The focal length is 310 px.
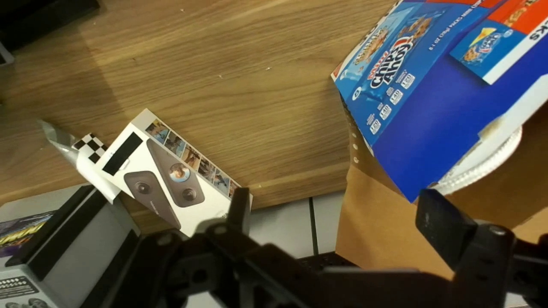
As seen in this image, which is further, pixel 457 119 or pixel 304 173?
pixel 304 173

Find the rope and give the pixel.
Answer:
[486, 169]

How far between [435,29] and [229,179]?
379 mm

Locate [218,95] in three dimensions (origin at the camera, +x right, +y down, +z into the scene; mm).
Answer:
(-86, -93, 477)

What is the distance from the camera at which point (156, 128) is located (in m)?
0.473

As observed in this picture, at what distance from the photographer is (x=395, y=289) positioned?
0.087m

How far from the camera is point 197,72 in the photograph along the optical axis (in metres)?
0.461

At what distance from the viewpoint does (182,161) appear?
1.539 feet

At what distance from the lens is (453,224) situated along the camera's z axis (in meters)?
0.128

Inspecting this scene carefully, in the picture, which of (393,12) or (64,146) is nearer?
(393,12)

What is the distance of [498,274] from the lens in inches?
3.33

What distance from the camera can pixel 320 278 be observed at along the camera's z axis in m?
0.083

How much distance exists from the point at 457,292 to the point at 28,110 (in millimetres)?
612

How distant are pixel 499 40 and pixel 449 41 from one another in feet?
0.149

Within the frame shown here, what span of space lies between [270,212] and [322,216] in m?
0.100

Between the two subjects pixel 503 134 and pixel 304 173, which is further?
pixel 304 173

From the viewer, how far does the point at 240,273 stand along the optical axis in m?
0.092

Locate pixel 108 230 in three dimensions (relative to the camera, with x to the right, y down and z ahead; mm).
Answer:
(-275, 124, 520)
